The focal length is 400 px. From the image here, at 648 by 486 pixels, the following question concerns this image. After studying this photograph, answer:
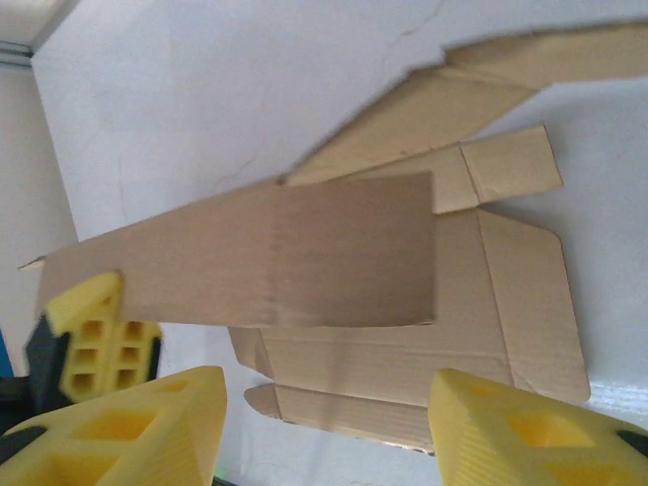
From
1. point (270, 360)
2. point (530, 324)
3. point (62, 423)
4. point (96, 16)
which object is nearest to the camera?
point (62, 423)

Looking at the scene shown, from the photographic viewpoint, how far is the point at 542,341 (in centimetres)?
27.1

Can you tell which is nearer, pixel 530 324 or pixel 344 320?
pixel 344 320

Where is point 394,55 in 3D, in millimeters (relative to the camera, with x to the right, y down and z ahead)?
(56, -144, 304)

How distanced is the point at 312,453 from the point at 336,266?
39.9 cm

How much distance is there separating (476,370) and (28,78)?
2.834 feet

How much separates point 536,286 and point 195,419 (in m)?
0.255

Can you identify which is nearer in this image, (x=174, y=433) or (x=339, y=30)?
(x=174, y=433)

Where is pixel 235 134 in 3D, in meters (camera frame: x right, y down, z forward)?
(-0.092, -0.115, 0.420)

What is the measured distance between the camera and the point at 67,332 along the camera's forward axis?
0.184m

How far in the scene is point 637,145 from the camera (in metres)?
0.230

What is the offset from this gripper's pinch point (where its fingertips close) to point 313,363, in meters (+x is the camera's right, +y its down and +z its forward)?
(-0.010, 0.094, 0.325)

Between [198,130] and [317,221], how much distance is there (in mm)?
371

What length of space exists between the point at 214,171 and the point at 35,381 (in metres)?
0.305

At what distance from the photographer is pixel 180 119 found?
469mm

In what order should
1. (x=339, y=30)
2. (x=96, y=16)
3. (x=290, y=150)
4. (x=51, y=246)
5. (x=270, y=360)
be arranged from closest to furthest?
(x=339, y=30) → (x=290, y=150) → (x=270, y=360) → (x=96, y=16) → (x=51, y=246)

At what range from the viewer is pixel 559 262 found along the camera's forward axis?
0.858 feet

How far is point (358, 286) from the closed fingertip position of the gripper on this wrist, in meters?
0.036

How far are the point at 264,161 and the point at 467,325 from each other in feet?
0.802

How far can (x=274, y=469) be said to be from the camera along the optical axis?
499mm

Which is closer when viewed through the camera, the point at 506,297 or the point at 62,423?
the point at 62,423

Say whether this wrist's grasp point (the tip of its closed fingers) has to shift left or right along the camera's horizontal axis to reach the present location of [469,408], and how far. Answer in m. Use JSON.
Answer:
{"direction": "right", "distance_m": 0.025}

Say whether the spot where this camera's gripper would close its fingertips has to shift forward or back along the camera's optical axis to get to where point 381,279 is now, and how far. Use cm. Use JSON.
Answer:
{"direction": "forward", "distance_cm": 2.6}

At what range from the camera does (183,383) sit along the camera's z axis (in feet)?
0.265

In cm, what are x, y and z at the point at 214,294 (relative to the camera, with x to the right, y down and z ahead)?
(-4.1, 2.0, 15.2)

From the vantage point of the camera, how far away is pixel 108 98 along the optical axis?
21.80 inches

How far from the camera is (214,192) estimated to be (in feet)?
1.508
